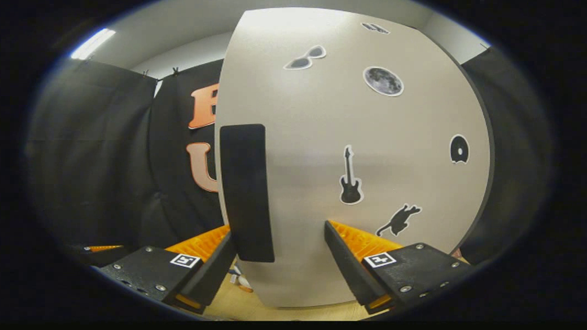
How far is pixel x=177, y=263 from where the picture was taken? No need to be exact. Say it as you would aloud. Seven centimetres
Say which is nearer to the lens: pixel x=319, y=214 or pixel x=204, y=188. Pixel x=319, y=214
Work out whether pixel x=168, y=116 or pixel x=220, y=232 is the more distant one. Pixel x=168, y=116
